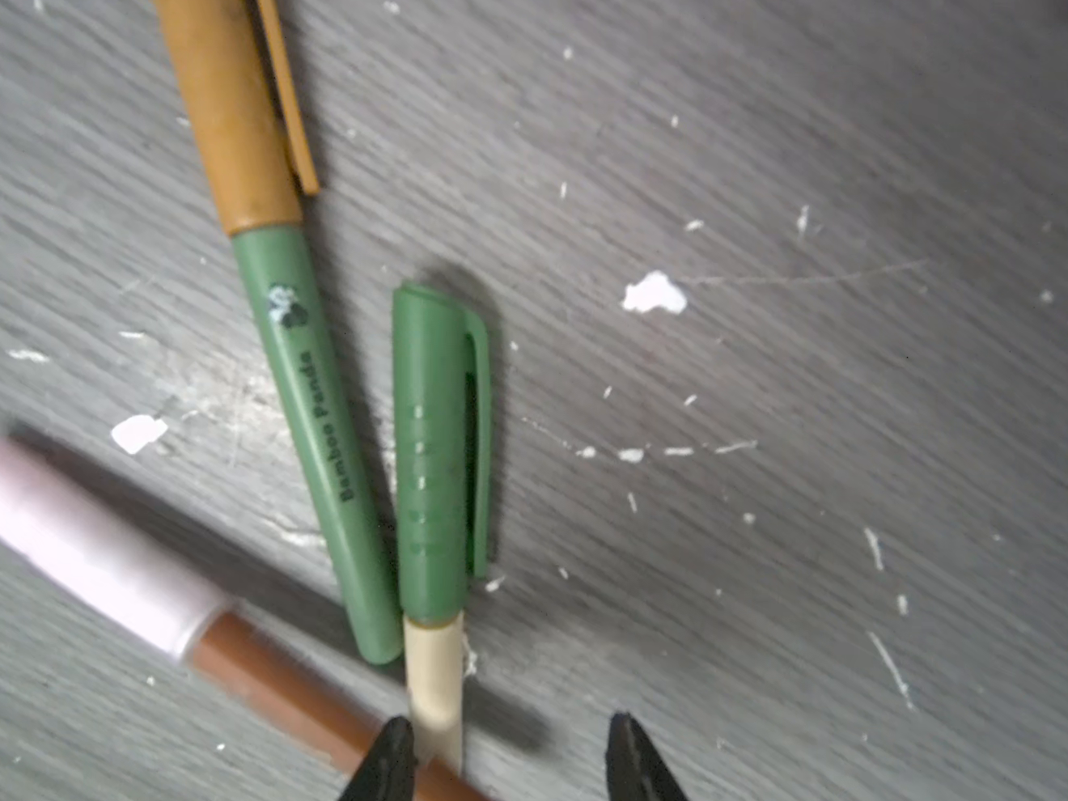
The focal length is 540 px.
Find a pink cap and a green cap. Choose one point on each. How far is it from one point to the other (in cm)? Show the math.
Pink cap: pixel (44, 517), depth ≈ 10.7 cm
Green cap: pixel (438, 332), depth ≈ 9.2 cm
Gap in the image plane ≈ 8.5 cm
Depth gap = 10.7 - 9.2 = 1.5 cm
Total distance = √(gap in the image plane² + depth gap²) = √(8.5² + 1.5²) = 8.6 cm
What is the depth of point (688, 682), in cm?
11.7
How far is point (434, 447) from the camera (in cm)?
9.7
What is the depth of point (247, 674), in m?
0.104
